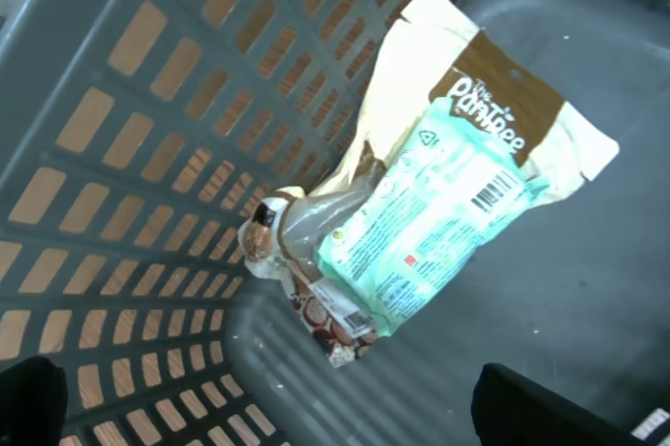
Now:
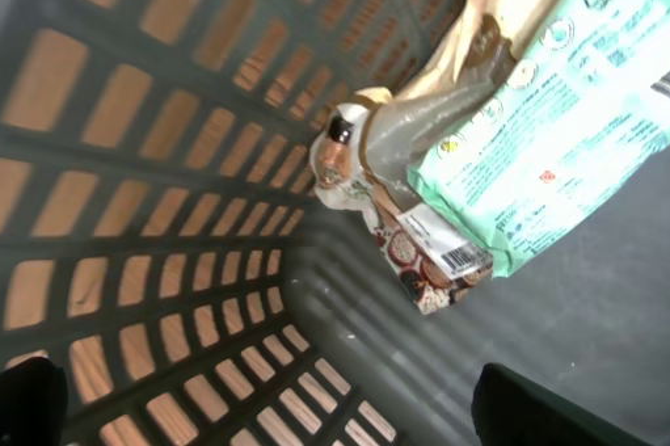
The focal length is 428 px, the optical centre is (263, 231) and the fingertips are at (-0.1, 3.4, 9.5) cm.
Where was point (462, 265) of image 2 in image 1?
[359, 326]
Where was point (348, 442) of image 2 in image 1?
out of view
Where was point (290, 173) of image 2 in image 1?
[225, 249]
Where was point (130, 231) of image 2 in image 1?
[91, 291]
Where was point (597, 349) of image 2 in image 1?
[465, 399]
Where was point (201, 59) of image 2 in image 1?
[146, 176]
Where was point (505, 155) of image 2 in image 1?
[379, 243]
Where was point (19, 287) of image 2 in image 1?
[3, 330]
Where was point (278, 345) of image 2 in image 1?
[214, 390]
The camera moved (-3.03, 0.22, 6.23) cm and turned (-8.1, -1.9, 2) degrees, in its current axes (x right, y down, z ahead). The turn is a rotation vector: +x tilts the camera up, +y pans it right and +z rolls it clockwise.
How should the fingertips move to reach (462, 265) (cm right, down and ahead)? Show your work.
Same point in image 1: (359, 326)
Lens distortion: small
Corrected for the turn = (359, 326) rotated by (8.1, 1.9, -2) degrees = (374, 261)
Shift in x = 374 - 462 = -88 px
Pixels from centre = 374 - 263 = 111 px
Depth = (focal length * move right - pixels from centre * move ahead) / shift = (428 * (-3.03) - 111 * 6.23) / (-88) = (-1296.84 - 691.53) / (-88) = -1988.37 / (-88) = 22.6 cm
Right of the camera = (x - centre x) * depth / focal length = (462 - 263) * 22.6 / 428 = 10.5 cm
Down from the camera = (y - centre y) * depth / focal length = (265 - 231) * 22.6 / 428 = 1.8 cm
Offset = (right, down, depth) - fingertips = (10.5, 1.8, 22.6) - (-0.1, 3.4, 9.5) = (10.6, -1.6, 13.1) cm
Would closing now pinch that exact spot? no
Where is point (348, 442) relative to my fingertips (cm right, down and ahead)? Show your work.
Same point in image 1: out of view, so can't triangulate
Depth by eye ~ 22.4 cm
Right of the camera = (x - centre x) * depth / focal length = (348 - 263) * 22.4 / 428 = 4.4 cm
Down from the camera = (y - centre y) * depth / focal length = (442 - 231) * 22.4 / 428 = 11.0 cm
Offset = (right, down, depth) - fingertips = (4.4, 11.0, 22.4) - (-0.1, 3.4, 9.5) = (4.5, 7.6, 12.9) cm
Would closing now pinch that exact spot? no
